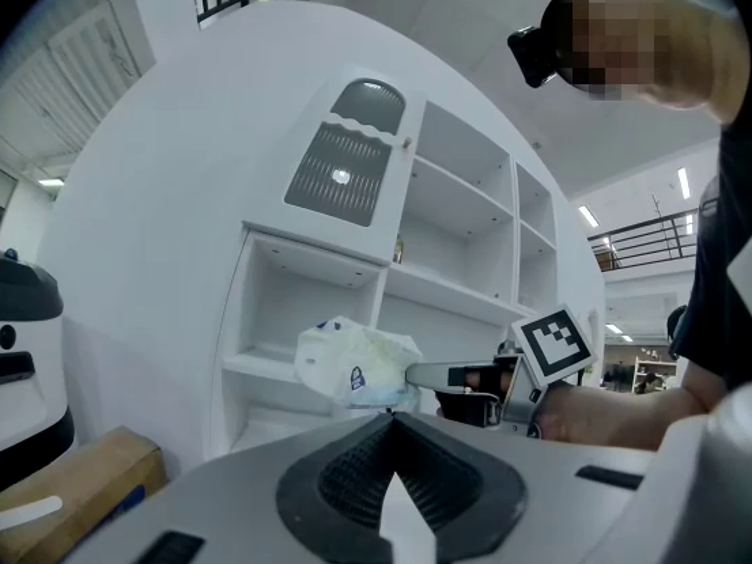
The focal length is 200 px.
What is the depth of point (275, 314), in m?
0.542
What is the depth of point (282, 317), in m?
0.549
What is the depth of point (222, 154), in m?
0.509
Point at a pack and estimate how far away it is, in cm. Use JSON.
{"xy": [348, 362], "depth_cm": 20.3}
